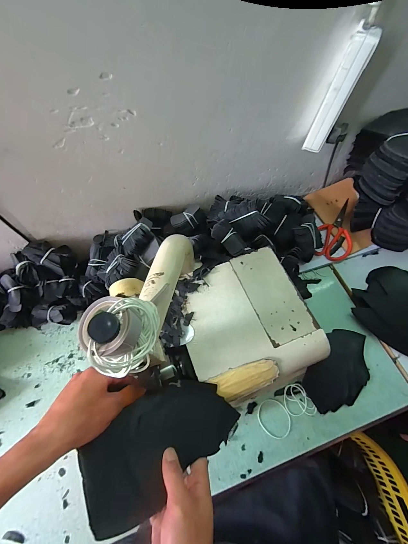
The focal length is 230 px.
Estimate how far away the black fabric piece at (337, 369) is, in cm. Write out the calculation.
Edges: (363, 334), (319, 412)
Physical size ≈ 18.6 cm
Apparent size = sqrt((363 - 319)^2 + (412 - 334)^2) = 90 px
Depth = focal length * physical size / apparent size = 230 * 18.6 / 90 = 47.5 cm
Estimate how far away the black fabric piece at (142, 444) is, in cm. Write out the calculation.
Edges: (92, 533), (234, 407)
Physical size ≈ 24.9 cm
Apparent size = sqrt((234 - 92)^2 + (533 - 407)^2) = 190 px
Depth = focal length * physical size / apparent size = 230 * 24.9 / 190 = 30.1 cm
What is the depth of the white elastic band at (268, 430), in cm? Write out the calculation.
Edges: (274, 399), (274, 439)
Physical size ≈ 7.9 cm
Apparent size = 439 - 399 = 40 px
Depth = focal length * physical size / apparent size = 230 * 7.9 / 40 = 45.4 cm
